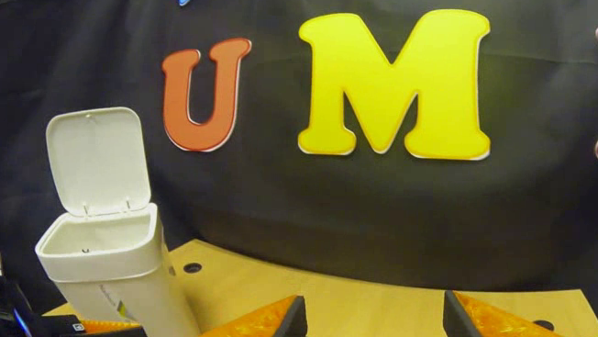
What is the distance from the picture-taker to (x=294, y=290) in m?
0.626

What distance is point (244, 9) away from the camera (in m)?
0.595

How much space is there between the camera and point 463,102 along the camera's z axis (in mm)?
404

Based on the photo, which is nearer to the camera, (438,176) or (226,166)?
(438,176)

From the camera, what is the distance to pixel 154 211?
444mm

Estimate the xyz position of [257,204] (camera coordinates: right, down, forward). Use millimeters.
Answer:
(-97, 91, 661)

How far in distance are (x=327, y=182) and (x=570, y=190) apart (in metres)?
0.459

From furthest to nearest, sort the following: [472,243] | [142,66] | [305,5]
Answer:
[142,66]
[305,5]
[472,243]

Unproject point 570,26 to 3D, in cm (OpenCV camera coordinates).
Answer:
(43.9, -29.3, 27.9)

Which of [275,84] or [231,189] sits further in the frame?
[231,189]

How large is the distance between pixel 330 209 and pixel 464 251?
28.3cm

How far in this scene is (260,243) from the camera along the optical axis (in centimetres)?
71.6

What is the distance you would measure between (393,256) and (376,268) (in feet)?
0.199

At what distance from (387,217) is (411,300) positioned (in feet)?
0.762

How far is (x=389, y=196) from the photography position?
0.506 meters

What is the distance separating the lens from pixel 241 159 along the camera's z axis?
2.125 feet

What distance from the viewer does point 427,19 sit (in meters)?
0.408

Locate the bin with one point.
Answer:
(108, 269)
